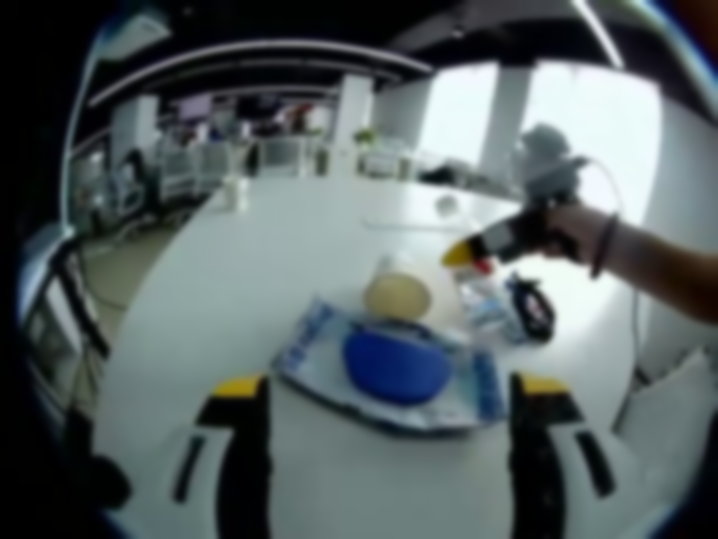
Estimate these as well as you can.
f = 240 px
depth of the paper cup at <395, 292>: 10.1 inches
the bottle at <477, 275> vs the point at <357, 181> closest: the bottle at <477, 275>
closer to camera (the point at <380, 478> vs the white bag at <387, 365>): the point at <380, 478>
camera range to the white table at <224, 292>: 10.5 inches
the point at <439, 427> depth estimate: 6.4 inches
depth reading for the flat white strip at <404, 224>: 22.5 inches
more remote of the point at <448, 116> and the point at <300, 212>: the point at <448, 116>
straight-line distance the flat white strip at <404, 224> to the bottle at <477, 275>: 14.3 inches
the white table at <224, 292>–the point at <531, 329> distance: 16.8 inches
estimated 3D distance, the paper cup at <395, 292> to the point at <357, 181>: 30.9 inches
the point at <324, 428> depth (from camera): 6.3 inches
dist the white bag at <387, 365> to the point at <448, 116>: 169.0 inches
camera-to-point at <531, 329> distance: 11.4 inches
